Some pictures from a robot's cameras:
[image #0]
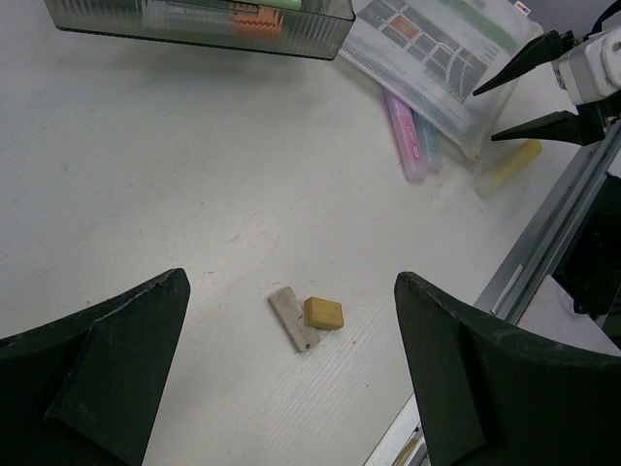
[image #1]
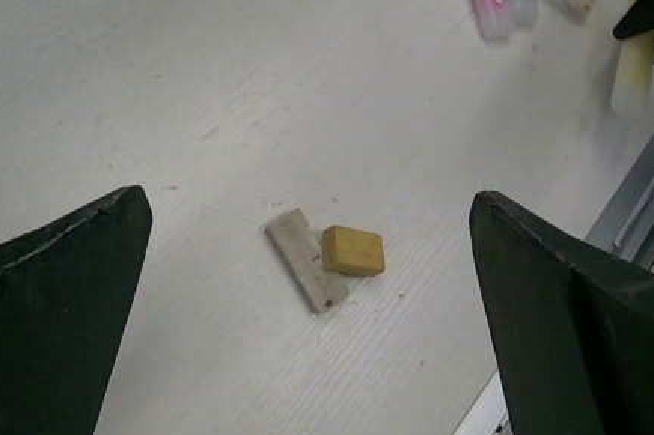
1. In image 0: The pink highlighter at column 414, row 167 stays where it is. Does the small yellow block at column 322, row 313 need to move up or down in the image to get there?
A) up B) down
A
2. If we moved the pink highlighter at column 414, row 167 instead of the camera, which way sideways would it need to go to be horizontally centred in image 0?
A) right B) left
B
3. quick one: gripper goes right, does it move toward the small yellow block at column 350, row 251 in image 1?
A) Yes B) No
A
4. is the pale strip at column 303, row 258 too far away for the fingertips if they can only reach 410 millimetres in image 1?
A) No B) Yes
A
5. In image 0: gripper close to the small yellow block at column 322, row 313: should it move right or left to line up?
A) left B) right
B
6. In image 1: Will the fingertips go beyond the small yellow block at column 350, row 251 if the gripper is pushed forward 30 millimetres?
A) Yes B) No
B
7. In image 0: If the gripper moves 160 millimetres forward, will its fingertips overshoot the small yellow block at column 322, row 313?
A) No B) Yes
B
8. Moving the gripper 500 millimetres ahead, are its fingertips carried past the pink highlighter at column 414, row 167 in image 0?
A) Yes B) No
A
